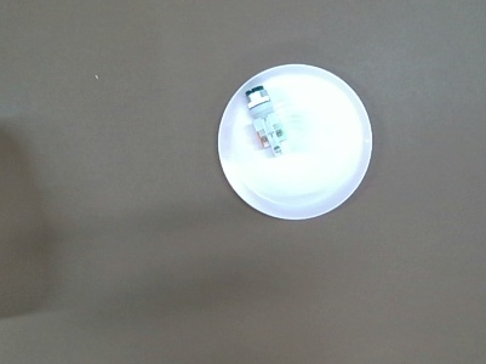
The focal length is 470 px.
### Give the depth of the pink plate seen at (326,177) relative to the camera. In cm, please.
It's about 58.1 cm away.

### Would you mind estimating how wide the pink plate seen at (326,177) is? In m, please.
About 0.184 m, judging by the image.

